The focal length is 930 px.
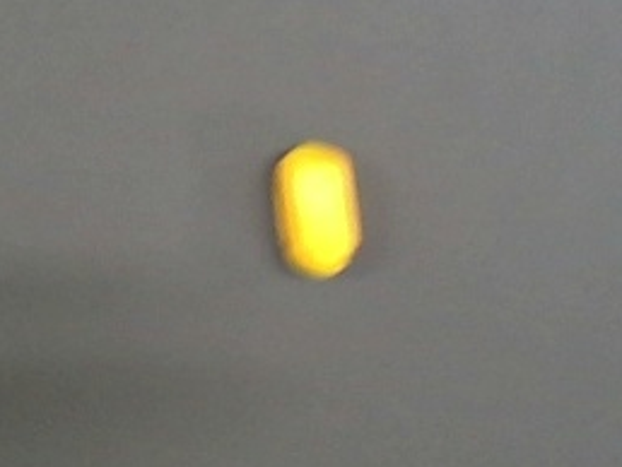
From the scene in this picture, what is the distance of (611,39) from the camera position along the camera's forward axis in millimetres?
590

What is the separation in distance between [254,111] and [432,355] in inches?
7.90

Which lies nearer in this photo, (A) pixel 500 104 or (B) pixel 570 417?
(A) pixel 500 104

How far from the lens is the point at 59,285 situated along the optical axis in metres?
0.592

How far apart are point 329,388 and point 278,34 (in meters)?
0.235

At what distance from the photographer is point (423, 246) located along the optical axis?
0.610 metres

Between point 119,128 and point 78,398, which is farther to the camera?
point 78,398

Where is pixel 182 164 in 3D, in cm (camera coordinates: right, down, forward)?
(-8.2, -4.3, 58.1)

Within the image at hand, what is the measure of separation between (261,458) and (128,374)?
10.8 cm

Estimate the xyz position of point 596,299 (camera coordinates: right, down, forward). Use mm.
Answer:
(185, 43, 630)

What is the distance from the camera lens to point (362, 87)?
58.1 cm

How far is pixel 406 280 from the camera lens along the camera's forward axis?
0.614 m

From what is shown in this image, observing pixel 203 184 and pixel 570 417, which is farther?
pixel 570 417

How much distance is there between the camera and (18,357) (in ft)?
1.971

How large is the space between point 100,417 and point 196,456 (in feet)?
0.231

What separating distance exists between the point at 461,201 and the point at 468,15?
116 mm

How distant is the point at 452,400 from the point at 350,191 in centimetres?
16.1

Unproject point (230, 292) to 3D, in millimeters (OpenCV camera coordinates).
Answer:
(-54, 38, 604)

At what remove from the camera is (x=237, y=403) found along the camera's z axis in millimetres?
623

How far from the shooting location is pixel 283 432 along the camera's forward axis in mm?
631

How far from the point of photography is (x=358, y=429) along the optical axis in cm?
63.6
